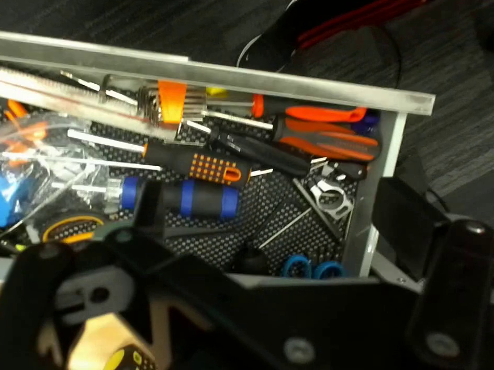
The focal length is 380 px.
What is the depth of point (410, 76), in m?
1.215
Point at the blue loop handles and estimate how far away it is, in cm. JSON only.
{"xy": [330, 265], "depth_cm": 40.5}
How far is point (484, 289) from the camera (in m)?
0.084
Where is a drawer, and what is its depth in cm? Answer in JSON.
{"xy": [297, 87], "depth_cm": 34.5}
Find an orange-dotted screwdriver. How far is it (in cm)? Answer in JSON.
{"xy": [198, 163], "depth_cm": 37.4}
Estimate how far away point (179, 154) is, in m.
0.374
